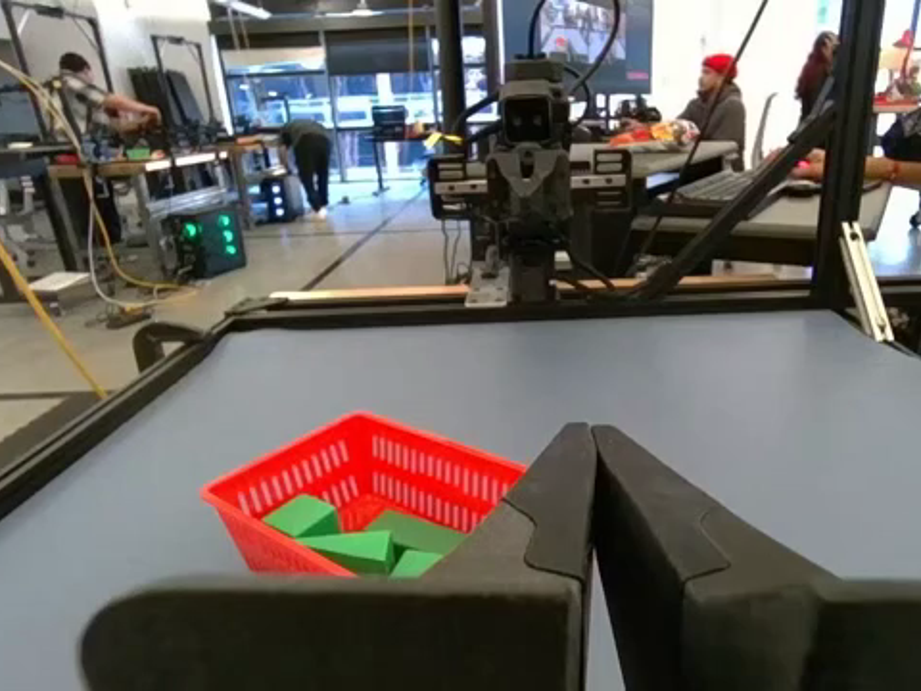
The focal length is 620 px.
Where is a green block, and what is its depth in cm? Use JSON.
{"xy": [306, 517], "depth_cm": 34.2}
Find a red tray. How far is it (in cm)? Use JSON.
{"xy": [369, 463], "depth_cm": 40.3}
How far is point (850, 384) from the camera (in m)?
0.547
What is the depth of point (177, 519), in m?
0.399
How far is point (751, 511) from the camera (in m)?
0.384
